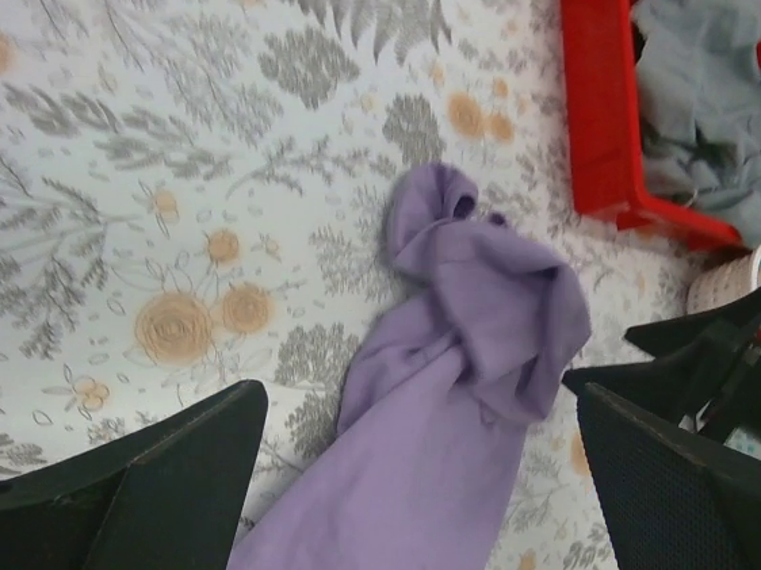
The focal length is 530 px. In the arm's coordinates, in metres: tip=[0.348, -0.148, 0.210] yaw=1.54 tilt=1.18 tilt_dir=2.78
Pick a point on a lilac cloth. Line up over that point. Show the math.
Lilac cloth: at (368, 555)
Spot straight below the gripper: (210, 410)
Gap right in the image ≈ 0.095 m
Gap up in the image ≈ -0.085 m
Image right, in the arm's axes = (cos(yaw), sin(yaw)) = (cos(1.54), sin(1.54)) = (0.031, 1.000)
Image up, in the arm's axes = (-sin(yaw), cos(yaw)) = (-1.000, 0.031)
Move = gap right * image right + gap up * image up = 0.095 * (0.031, 1.000) + (-0.085) * (-1.000, 0.031) = (0.088, 0.092) m
Target = tip + move = (0.348, -0.148) + (0.088, 0.092) = (0.436, -0.056) m
Distance to move = sqrt(0.088^2 + 0.092^2) = 0.127 m
Lined up before moving (within 0.02 m)? 0.127 >= 0.02, so no
